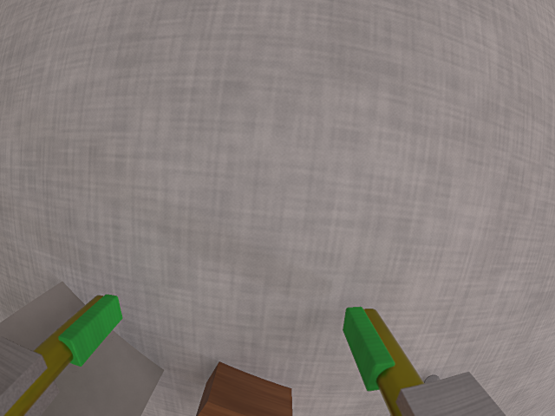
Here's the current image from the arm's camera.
what depth is the point at (386, 237) at
Roughly is fine. Don't use digits.
eleven centimetres
From where this photo was taken, how far away is the block at (243, 395)? Roughly is fine. Don't use digits.
eleven centimetres
I need to know if the point at (202, 357) is closer than 20 centimetres to the camera. Yes or no?
yes
How much more distant from the viewpoint is the point at (552, 317) than the point at (316, 103)? Roughly is fine. Don't use digits.
two centimetres
Please tell me the depth of the point at (349, 400) as seen from the camera. Roughly is fine. Don't use digits.
thirteen centimetres
How far does the camera sit from the point at (140, 66)? Roughly is fine. Don't use digits.
ten centimetres
What is the distance between the camera and the point at (547, 170)? Roughly is fine. Don't use digits.
ten centimetres
